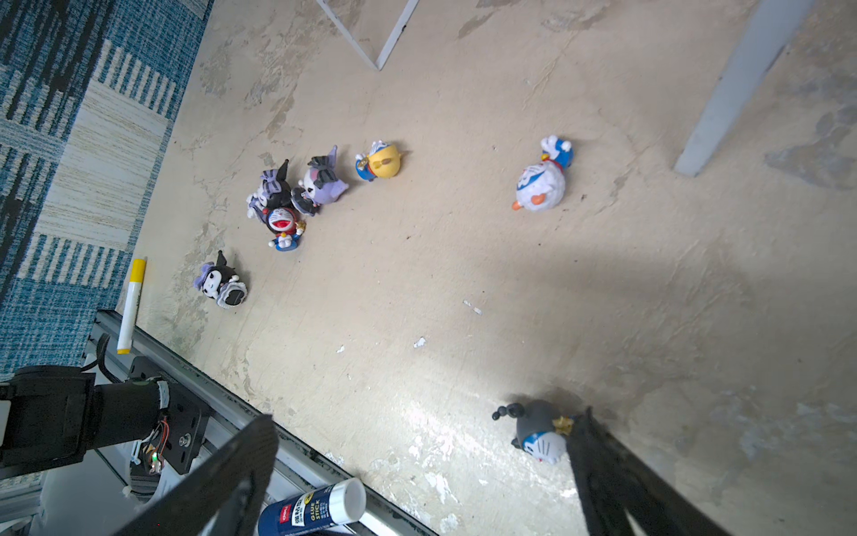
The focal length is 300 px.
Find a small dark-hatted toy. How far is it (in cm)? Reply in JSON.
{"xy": [218, 283], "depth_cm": 33.6}
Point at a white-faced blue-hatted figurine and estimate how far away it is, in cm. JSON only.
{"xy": [540, 194], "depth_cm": 18.4}
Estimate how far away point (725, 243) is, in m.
0.162
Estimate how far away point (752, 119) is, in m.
0.166
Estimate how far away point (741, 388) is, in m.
0.149
